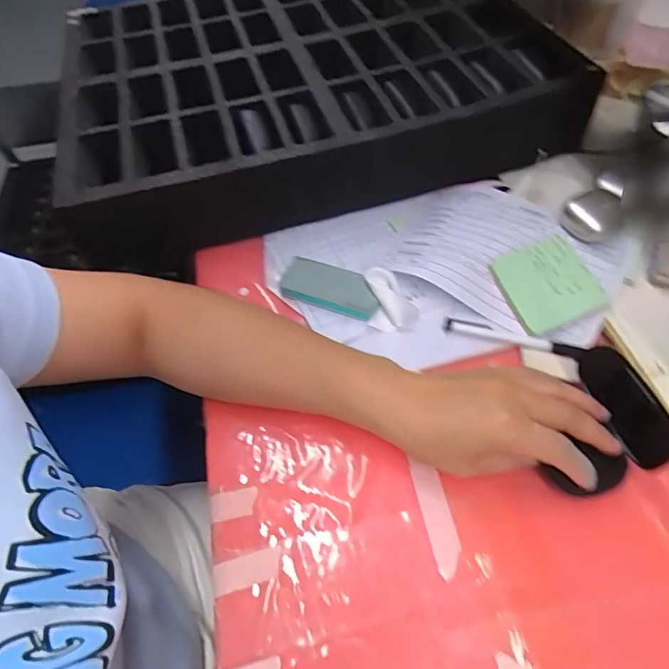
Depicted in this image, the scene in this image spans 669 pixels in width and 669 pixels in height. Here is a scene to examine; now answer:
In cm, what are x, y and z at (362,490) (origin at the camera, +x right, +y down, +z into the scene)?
(2.0, 11.1, 32.8)

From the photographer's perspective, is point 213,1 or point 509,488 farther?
point 213,1

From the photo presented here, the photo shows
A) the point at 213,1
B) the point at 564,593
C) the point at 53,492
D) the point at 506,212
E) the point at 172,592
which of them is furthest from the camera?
the point at 213,1

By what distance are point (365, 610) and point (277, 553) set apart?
0.220 ft

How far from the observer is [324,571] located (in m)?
0.304

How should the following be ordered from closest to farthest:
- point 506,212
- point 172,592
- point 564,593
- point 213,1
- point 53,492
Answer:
1. point 53,492
2. point 564,593
3. point 172,592
4. point 506,212
5. point 213,1

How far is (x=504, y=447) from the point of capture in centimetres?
29.1

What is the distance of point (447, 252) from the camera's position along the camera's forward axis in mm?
432

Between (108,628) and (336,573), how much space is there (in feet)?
0.446

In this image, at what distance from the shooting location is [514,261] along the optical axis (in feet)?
1.365

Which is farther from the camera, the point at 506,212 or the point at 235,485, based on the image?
the point at 506,212

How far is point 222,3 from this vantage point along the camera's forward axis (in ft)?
2.064

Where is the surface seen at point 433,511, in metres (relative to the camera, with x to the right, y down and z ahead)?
(0.069, 0.123, 0.318)

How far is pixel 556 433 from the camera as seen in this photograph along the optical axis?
294 millimetres

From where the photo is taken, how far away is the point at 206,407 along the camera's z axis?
37.1cm

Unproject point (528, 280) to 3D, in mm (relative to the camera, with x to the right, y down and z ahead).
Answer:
(174, -49, 411)

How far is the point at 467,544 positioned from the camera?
12.13 inches

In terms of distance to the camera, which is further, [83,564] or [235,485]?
[235,485]

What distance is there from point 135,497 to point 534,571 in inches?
15.95

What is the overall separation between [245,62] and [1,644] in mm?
566

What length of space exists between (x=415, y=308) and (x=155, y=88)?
1.255 feet

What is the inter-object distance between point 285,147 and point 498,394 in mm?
292

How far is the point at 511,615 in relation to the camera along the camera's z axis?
0.287 m
